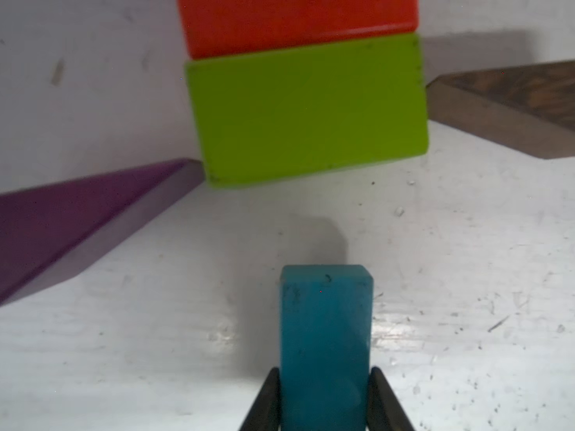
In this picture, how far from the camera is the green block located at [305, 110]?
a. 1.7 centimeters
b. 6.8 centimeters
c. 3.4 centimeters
b.
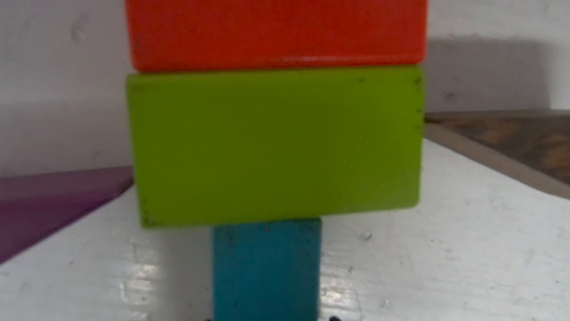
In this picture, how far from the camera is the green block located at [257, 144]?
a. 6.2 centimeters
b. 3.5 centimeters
a.
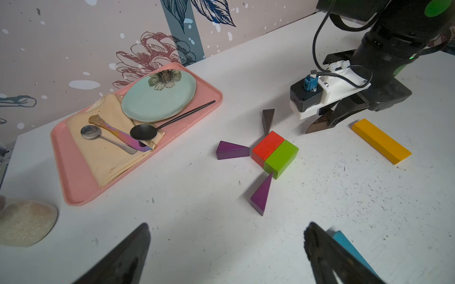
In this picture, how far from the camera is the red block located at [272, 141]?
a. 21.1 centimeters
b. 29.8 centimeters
b.
